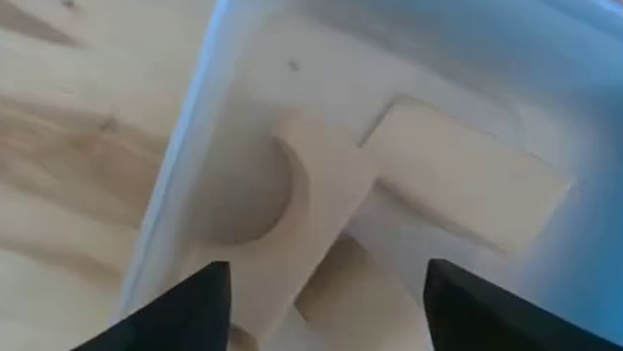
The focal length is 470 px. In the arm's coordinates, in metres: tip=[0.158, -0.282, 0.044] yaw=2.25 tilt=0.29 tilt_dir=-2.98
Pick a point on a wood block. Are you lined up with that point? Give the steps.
Wood block: at (362, 314)
Where the gripper would land: (307, 257)
Gap right in the picture ≈ 0.019 m
Gap up in the picture ≈ -0.021 m
Picture right, in the arm's axes = (cos(yaw), sin(yaw)) = (cos(2.25), sin(2.25)) = (-0.628, 0.778)
Picture up, in the arm's axes = (-sin(yaw), cos(yaw)) = (-0.778, -0.628)
Move = gap right · picture right + gap up · picture up = 0.019 · (-0.628, 0.778) + (-0.021) · (-0.778, -0.628) = (0.004, 0.028) m
Goal = tip + move = (0.158, -0.282) + (0.004, 0.028) = (0.162, -0.254) m
Distance to move = √(0.004² + 0.028²) = 0.028 m
Lined up (within 0.02 m)? 0.028 ≥ 0.02, so no
